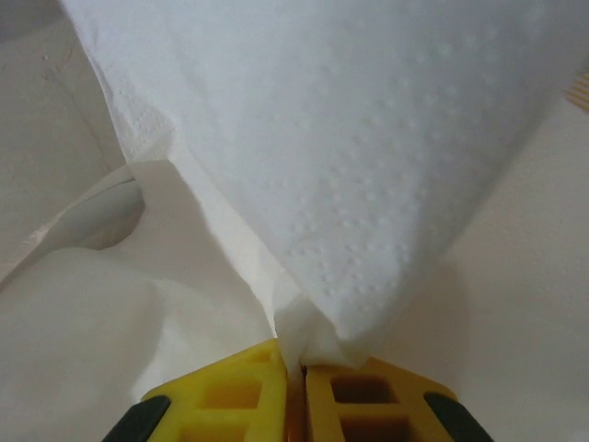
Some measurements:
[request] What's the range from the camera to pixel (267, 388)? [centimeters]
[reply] It's 6.6 cm away.
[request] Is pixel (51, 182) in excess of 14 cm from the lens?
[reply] yes
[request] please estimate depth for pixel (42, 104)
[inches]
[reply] 12.5 in from the camera.
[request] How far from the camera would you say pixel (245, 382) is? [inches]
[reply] Pixel (245, 382) sits about 2.8 in away.
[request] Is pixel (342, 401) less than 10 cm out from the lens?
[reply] yes
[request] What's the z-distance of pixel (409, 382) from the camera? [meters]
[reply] It's about 0.067 m away.
